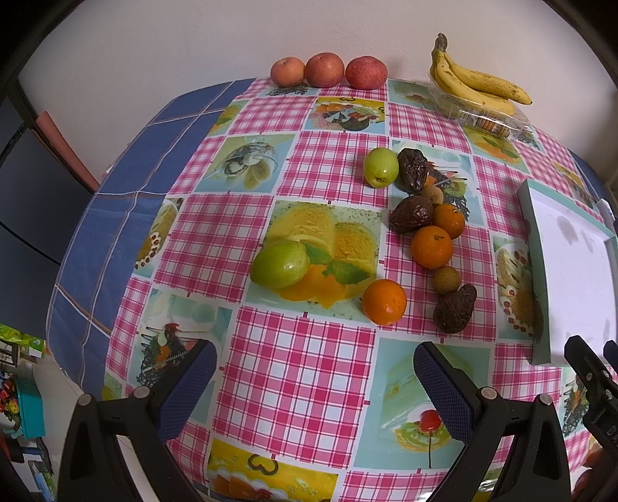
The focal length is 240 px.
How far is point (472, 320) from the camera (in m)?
0.179
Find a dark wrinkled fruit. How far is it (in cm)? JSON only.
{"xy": [454, 309], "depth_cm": 16.0}
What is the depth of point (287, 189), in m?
0.252
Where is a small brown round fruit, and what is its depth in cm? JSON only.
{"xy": [447, 278], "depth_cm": 17.7}
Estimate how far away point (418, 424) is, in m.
0.150
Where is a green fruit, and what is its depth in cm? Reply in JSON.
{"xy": [280, 265], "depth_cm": 18.5}
